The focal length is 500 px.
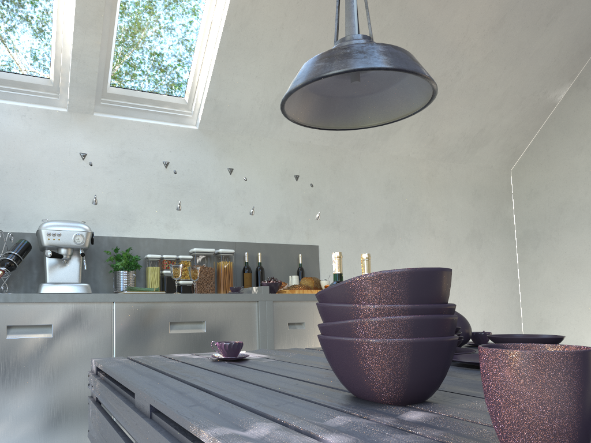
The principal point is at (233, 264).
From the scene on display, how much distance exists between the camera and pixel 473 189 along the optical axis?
16.6ft

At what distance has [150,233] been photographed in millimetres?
3733

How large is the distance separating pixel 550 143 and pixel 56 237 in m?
4.66

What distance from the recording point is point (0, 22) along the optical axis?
10.7 ft

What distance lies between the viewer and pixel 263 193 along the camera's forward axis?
4132 mm

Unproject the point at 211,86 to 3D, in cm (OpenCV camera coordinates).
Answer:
(-15, -132, 376)

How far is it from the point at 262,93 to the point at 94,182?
57.6 inches

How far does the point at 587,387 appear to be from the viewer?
45 centimetres

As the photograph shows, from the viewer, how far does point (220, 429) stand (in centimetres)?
63

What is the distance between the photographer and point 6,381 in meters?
2.78

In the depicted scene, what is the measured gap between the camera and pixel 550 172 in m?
4.90

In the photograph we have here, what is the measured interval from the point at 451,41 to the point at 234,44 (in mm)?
1831

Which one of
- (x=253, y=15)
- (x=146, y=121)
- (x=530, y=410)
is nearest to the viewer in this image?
(x=530, y=410)

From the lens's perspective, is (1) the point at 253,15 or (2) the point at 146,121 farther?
(2) the point at 146,121

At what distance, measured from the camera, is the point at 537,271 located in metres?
5.01

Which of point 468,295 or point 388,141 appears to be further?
point 468,295

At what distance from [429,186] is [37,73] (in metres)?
3.54

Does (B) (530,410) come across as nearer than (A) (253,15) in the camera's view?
Yes

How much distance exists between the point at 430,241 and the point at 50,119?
3475 millimetres

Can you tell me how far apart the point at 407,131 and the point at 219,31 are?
199 centimetres

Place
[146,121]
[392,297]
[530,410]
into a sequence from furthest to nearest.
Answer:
[146,121], [392,297], [530,410]

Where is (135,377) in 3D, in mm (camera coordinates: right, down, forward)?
(-226, 260, 1159)

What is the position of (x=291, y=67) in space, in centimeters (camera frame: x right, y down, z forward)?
(46, -150, 383)
